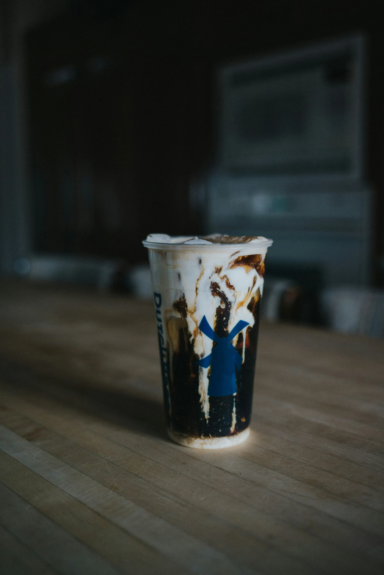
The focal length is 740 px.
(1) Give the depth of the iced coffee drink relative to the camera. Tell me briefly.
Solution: About 556 mm.
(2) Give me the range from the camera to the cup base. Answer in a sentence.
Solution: That's 575 mm.
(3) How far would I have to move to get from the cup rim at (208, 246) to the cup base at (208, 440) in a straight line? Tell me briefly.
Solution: About 154 mm apart.
